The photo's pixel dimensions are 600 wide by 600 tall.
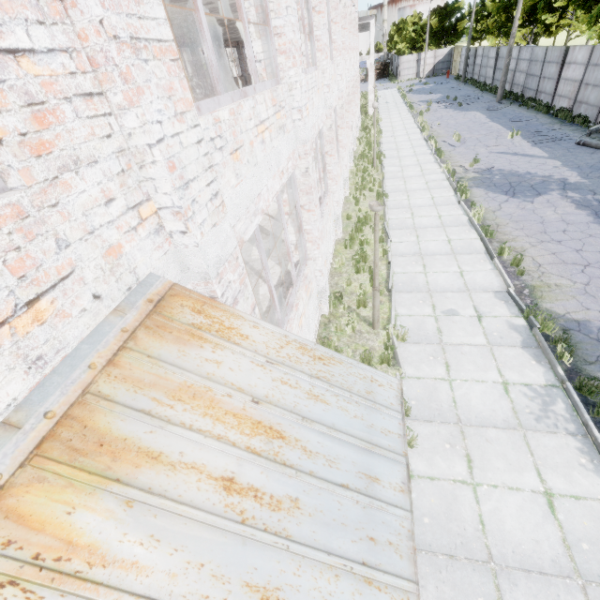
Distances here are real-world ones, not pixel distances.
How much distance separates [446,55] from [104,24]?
2768 inches

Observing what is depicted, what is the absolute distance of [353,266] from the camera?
10.2 metres

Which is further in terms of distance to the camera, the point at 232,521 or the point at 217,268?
the point at 217,268

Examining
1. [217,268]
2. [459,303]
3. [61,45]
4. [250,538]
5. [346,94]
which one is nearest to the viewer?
[250,538]

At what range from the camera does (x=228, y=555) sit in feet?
3.93

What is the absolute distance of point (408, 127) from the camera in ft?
82.5

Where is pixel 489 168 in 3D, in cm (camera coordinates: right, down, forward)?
(956, -663, 1510)

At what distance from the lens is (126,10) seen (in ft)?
5.14

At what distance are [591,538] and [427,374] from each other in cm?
315

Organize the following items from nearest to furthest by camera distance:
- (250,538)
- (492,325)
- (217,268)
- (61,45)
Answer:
(250,538) < (61,45) < (217,268) < (492,325)

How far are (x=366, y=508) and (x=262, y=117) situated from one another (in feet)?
14.5

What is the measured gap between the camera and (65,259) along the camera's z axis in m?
1.46

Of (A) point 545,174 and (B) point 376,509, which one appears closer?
(B) point 376,509

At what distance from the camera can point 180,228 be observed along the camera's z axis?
213 centimetres

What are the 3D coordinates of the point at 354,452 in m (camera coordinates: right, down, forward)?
(0.31, 0.87, 1.71)

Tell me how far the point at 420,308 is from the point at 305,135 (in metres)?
5.20

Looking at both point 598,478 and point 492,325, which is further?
point 492,325

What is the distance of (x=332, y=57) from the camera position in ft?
38.8

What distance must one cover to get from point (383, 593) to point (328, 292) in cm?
741

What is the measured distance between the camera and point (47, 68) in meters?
1.38

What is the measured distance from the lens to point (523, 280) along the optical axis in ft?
27.4

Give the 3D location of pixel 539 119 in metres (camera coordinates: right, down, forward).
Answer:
(16.77, -12.63, 21.00)

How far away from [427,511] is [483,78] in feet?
160
